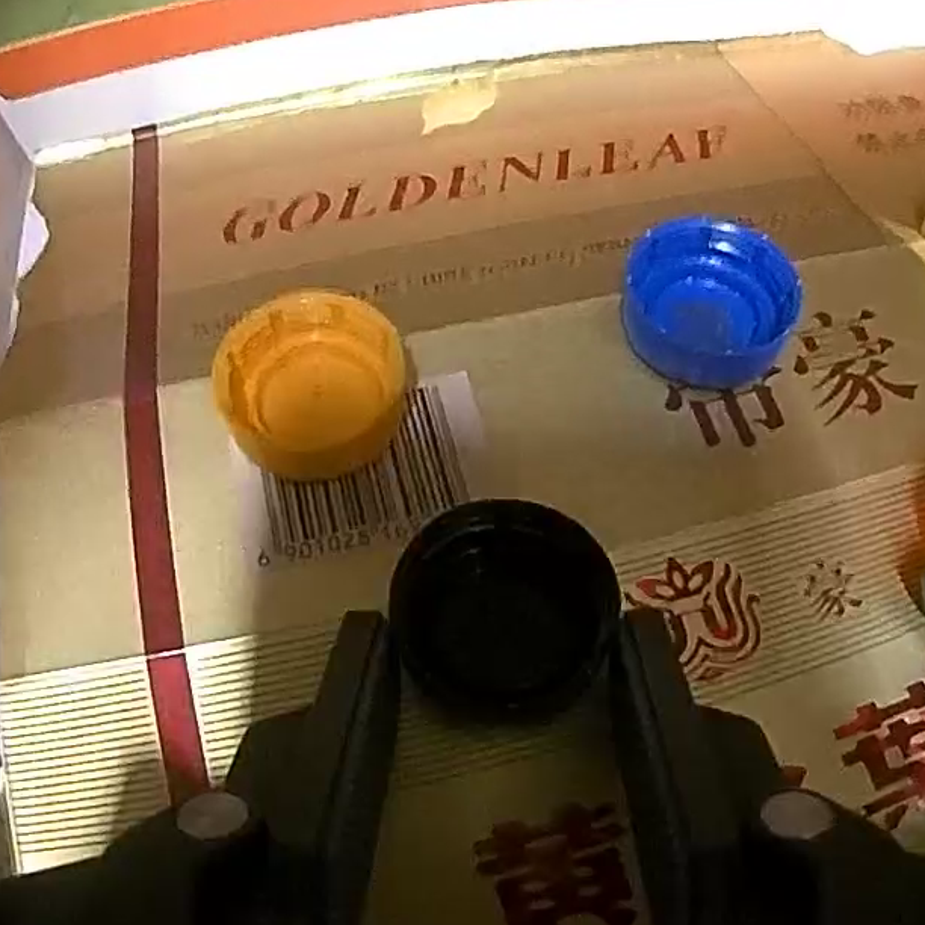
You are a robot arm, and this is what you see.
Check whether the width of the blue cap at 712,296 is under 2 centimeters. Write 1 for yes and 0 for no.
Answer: 0
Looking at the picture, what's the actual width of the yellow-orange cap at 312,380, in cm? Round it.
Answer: 3
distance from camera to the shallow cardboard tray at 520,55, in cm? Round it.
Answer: 22
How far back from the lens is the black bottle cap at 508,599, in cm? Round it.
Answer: 12
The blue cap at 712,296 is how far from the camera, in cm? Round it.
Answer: 16
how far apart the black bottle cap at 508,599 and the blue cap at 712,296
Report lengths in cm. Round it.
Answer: 7
